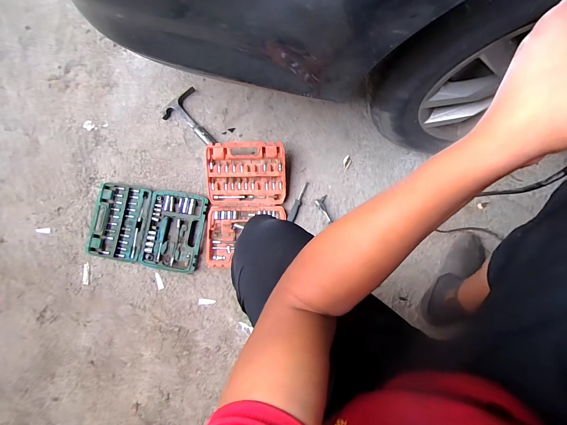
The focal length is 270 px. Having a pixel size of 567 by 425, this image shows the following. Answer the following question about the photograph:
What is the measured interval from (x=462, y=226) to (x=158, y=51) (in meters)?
0.925

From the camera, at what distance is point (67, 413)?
873 mm

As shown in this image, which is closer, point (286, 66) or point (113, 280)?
point (286, 66)

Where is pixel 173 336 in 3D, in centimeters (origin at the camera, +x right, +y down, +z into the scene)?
(-35.6, 40.1, 88.4)

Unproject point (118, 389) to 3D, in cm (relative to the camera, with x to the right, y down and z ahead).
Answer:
(-52.4, 56.4, 86.7)

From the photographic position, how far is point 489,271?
1.755ft

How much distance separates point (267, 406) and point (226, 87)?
3.137 ft

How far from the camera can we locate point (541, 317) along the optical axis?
385 mm

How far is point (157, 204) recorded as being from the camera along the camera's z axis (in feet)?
3.031

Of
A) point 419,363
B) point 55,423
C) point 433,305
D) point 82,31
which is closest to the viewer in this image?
point 419,363

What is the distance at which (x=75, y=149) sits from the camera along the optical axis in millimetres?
1042

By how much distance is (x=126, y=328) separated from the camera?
2.931ft

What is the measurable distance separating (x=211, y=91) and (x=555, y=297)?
3.370ft

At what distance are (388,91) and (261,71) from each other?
0.838 feet

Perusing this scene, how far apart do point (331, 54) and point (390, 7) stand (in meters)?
0.110

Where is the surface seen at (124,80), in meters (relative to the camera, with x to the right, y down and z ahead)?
(-0.602, -0.500, 1.031)

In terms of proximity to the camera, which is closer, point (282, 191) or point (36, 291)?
point (282, 191)

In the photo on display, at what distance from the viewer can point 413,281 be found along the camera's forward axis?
831 mm

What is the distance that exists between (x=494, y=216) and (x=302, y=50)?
2.481 ft

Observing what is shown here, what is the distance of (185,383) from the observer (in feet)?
2.810

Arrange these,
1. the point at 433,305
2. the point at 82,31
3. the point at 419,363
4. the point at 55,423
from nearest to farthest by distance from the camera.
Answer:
1. the point at 419,363
2. the point at 433,305
3. the point at 55,423
4. the point at 82,31

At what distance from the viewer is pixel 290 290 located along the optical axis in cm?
31.2

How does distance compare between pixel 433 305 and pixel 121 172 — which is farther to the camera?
pixel 121 172
